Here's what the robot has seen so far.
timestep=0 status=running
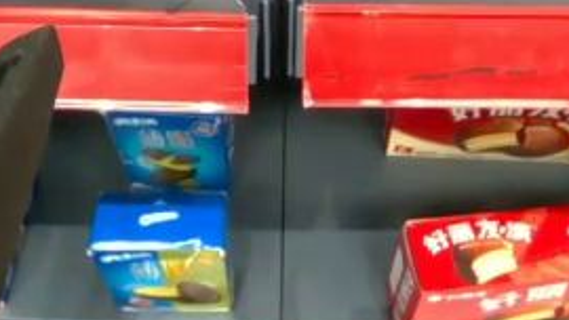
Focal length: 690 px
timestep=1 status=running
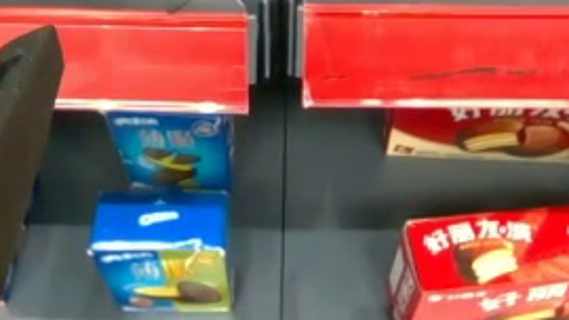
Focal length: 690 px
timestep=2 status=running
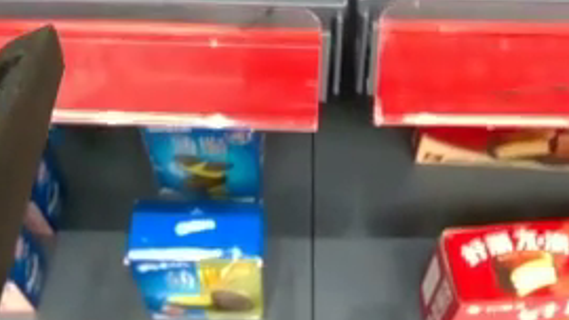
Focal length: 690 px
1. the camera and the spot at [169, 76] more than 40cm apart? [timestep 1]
No.
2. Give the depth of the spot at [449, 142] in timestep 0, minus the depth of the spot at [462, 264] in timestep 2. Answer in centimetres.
15.0
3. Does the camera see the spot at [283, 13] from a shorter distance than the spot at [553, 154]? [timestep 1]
Yes.
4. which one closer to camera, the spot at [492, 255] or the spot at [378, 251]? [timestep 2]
spot at [492, 255]
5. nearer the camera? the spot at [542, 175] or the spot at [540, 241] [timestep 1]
spot at [540, 241]
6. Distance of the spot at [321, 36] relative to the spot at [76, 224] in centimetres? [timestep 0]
45.1
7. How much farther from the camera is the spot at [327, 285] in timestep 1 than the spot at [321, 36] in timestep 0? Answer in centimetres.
37.3
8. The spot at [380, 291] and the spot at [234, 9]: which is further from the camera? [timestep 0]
spot at [380, 291]
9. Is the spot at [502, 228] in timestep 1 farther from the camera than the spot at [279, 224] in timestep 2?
No.
